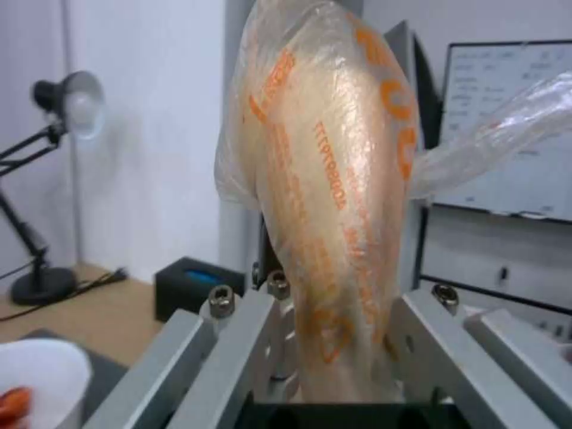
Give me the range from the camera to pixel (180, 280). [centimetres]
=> 68.5 cm
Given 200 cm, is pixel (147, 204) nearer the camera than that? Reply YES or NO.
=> YES
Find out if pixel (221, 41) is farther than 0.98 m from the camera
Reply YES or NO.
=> NO
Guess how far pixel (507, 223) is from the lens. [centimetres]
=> 238.4 cm
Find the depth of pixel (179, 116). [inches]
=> 30.1 in
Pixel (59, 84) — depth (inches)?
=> 24.9 in
